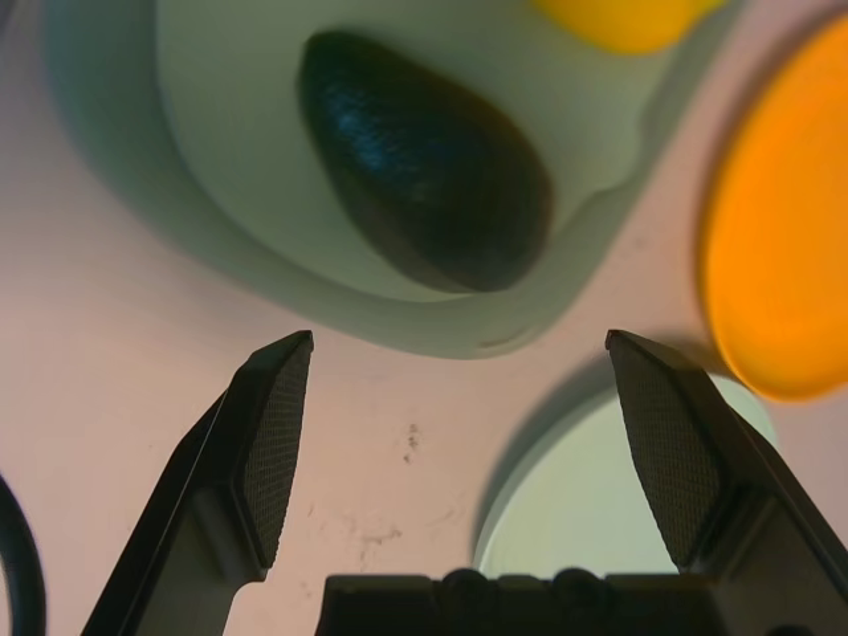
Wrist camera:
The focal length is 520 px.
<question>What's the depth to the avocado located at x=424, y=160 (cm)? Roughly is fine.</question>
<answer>18 cm</answer>
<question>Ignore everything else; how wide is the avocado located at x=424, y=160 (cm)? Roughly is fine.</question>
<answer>7 cm</answer>
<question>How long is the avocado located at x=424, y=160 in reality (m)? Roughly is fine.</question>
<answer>0.12 m</answer>
